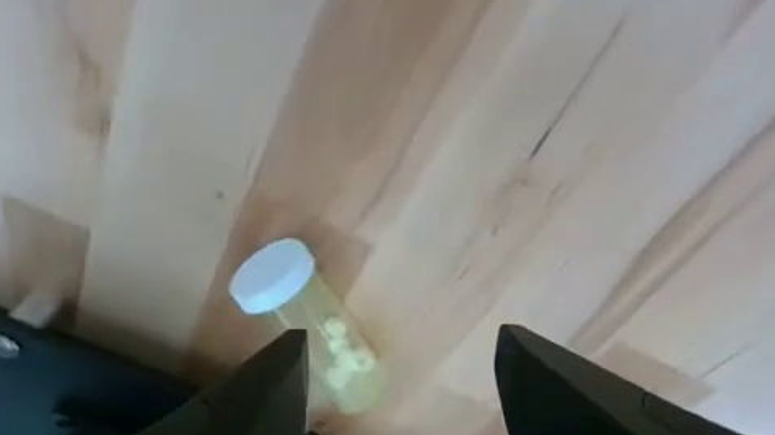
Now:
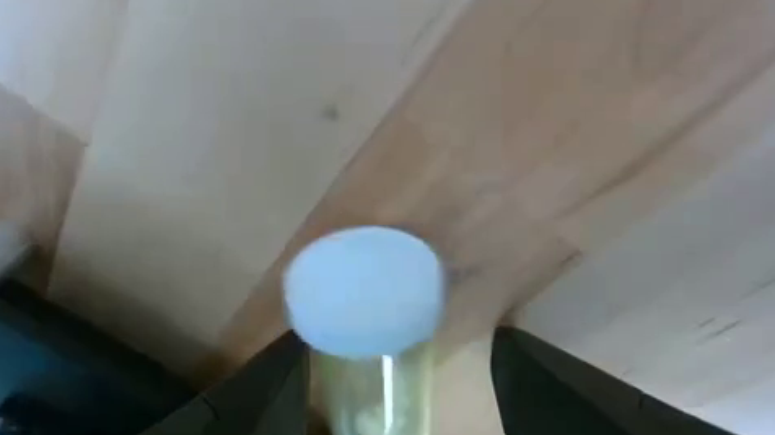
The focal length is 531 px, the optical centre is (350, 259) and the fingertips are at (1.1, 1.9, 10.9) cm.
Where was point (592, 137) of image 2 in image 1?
[351, 182]
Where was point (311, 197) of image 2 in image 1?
[222, 242]
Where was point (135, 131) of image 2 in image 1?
[118, 219]
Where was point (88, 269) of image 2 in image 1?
[100, 308]
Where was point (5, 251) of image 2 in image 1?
[48, 306]
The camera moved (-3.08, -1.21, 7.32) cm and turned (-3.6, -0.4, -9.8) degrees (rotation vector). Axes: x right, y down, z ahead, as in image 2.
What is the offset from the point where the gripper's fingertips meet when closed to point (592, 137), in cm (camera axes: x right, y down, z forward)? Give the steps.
Match in image 1: (351, 182)
Lens distortion: small
Corrected for the turn = (351, 182) rotated by (3.6, 0.4, 9.8) degrees = (371, 149)
Disparity in x = 371 - 592 = -221 px
Pixels from centre = 371 - 350 = 21 px
Depth = (focal length · move right - pixels from centre · move ahead) / disparity = (531 · (-3.08) - 21 · 7.32) / (-221) = (-1635.48 - 153.72) / (-221) = -1789.2 / (-221) = 8.1 cm
Right of the camera = (x - centre x) · depth / focal length = (592 - 350) · 8.1 / 531 = 3.7 cm
Down from the camera = (y - centre y) · depth / focal length = (137 - 259) · 8.1 / 531 = -1.9 cm
From the fingertips = (right, down, depth) - fingertips = (3.7, -1.9, 8.1) - (1.1, 1.9, 10.9) = (2.6, -3.8, -2.8) cm
Between the fingers? no
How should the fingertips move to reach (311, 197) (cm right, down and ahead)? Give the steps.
Match in image 1: (222, 242)
Lens distortion: small
Corrected for the turn = (222, 242) rotated by (3.6, 0.4, 9.8) degrees = (233, 187)
Disparity in x = 233 - 311 = -78 px
Pixels from centre = 233 - 350 = -117 px
Depth = (focal length · move right - pixels from centre · move ahead) / disparity = (531 · (-3.08) - (-117) · 7.32) / (-78) = (-1635.48 - (-856.44)) / (-78) = -779.04 / (-78) = 10.0 cm
Right of the camera = (x - centre x) · depth / focal length = (311 - 350) · 10.0 / 531 = -0.7 cm
Down from the camera = (y - centre y) · depth / focal length = (197 - 259) · 10.0 / 531 = -1.2 cm
From the fingertips = (right, down, depth) - fingertips = (-0.7, -1.2, 10.0) - (1.1, 1.9, 10.9) = (-1.8, -3.1, -0.9) cm
Between the fingers? no
